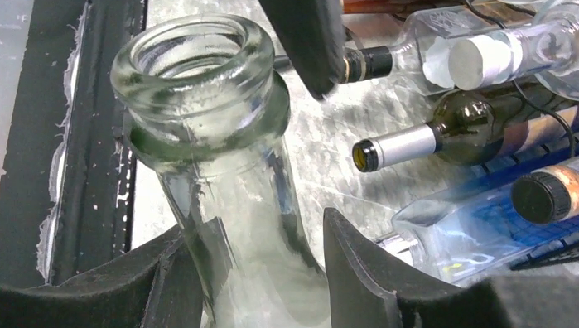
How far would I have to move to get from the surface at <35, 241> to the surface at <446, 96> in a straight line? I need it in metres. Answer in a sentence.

The direct distance between the surface at <35, 241> and the surface at <446, 96> works out to 0.396 m.

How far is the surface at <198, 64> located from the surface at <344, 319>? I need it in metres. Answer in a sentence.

The real-world distance between the surface at <198, 64> and the surface at <344, 319> is approximately 0.078 m.

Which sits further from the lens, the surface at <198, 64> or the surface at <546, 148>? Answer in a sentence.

Seen from the camera, of the surface at <546, 148> and the surface at <198, 64> the further one is the surface at <546, 148>.

